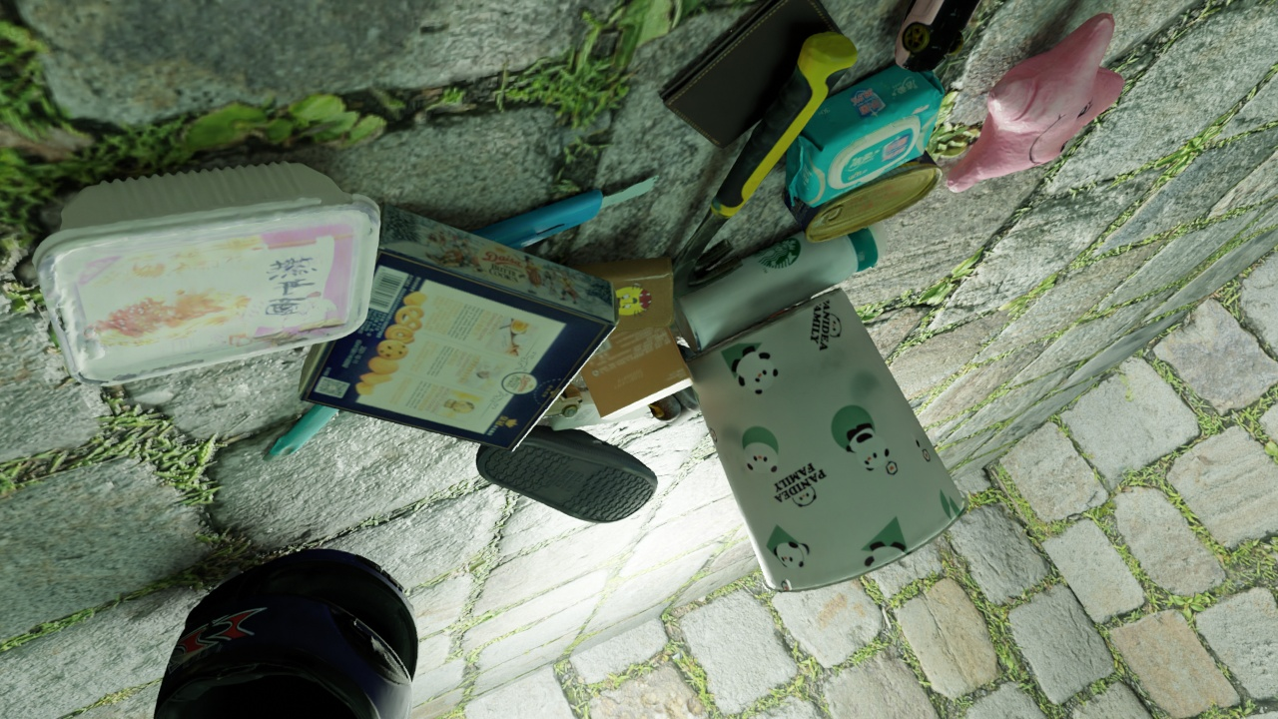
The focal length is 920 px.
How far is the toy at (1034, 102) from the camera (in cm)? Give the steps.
Edges: (947, 186), (1114, 25)
True span parallel to the image plane ≈ 21.6 cm
Span in the image = sqrt((1114 - 947)^2 + (186 - 25)^2) = 232 px
Depth = focal length * true span / span in the image = 920 * 21.6 / 232 = 85.7 cm
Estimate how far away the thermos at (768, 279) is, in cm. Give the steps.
Edges: (678, 326), (882, 226)
True span parallel to the image plane ≈ 22.9 cm
Span in the image = sqrt((882 - 678)^2 + (326 - 226)^2) = 227 px
Depth = focal length * true span / span in the image = 920 * 22.9 / 227 = 92.8 cm
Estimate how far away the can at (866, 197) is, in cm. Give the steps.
Edges: (792, 215), (941, 175)
True span parallel to the image plane ≈ 14.3 cm
Span in the image = sqrt((941 - 792)^2 + (215 - 175)^2) = 154 px
Depth = focal length * true span / span in the image = 920 * 14.3 / 154 = 85.4 cm
